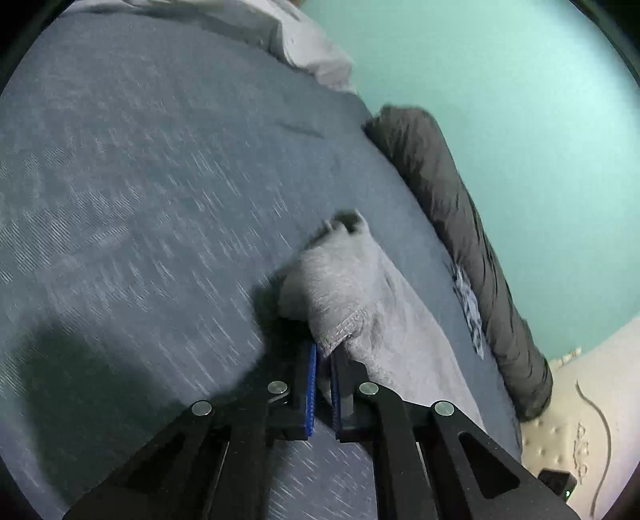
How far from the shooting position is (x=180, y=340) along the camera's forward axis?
0.331 ft

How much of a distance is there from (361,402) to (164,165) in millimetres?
170

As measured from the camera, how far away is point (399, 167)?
763 millimetres

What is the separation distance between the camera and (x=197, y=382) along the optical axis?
0.10 m

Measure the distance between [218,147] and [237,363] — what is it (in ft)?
0.55

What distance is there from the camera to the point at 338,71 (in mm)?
732

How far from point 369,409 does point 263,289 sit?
105 millimetres

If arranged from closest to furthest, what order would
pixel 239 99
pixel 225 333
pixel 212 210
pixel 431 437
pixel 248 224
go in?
1. pixel 431 437
2. pixel 225 333
3. pixel 212 210
4. pixel 248 224
5. pixel 239 99

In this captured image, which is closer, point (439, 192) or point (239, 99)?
point (239, 99)

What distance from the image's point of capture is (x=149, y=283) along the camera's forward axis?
0.10m

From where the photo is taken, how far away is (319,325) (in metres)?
0.11

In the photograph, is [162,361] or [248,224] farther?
[248,224]

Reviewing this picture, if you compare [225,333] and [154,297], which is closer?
[154,297]

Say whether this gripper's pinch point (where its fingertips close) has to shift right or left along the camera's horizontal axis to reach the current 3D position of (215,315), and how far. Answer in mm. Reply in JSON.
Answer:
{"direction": "left", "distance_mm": 55}

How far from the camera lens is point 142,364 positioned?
81mm

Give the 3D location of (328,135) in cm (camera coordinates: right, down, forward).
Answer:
(1.6, -27.4, 43.2)

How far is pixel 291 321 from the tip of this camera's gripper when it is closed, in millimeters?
36

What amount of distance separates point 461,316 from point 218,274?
2.348ft

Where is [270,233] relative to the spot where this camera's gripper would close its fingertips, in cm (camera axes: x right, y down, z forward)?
(-3.7, -6.6, 5.2)

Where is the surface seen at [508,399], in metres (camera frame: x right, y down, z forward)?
(0.958, 0.636, 0.860)

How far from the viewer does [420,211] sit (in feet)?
2.47

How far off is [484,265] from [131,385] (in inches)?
41.44

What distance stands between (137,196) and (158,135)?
0.06 meters

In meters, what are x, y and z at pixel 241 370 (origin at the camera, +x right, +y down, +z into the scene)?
(-0.042, 0.051, 0.120)

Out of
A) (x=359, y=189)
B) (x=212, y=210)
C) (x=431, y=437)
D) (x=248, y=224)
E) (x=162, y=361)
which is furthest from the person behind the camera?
(x=359, y=189)

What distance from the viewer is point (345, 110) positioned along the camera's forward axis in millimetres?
707

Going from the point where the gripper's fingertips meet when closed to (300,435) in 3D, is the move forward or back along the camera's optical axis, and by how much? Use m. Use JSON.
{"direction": "back", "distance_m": 0.065}
